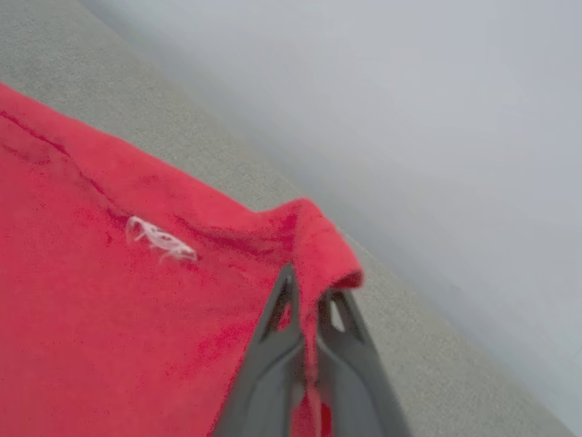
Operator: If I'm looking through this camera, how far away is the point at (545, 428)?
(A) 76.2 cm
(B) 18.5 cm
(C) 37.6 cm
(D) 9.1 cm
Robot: C
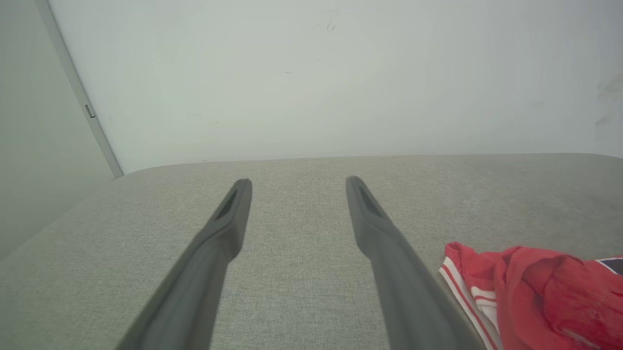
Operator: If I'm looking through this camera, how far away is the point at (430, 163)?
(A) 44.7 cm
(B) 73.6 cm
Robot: A
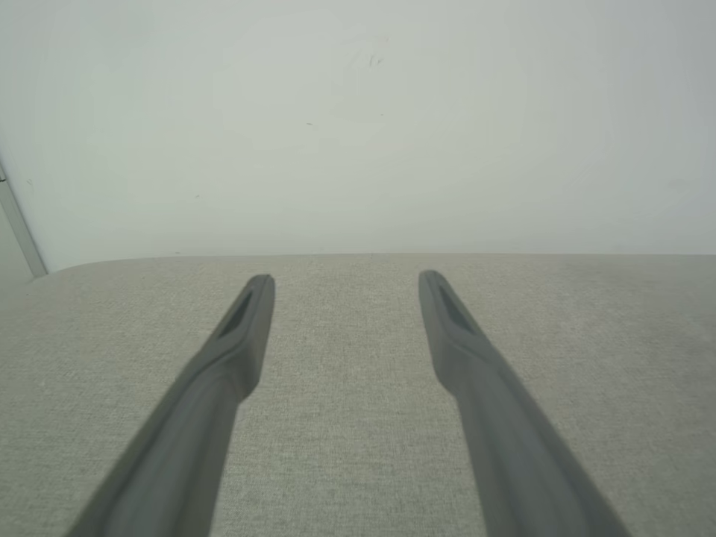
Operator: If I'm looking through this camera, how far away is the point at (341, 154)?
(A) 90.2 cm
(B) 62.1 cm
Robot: B
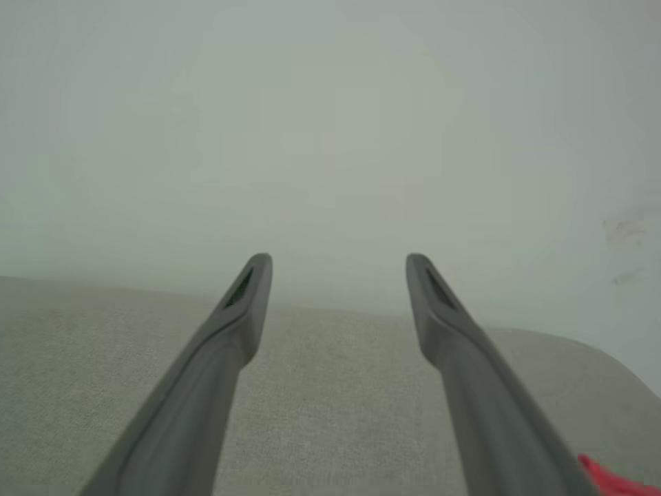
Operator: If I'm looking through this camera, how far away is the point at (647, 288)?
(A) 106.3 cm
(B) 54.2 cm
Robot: B
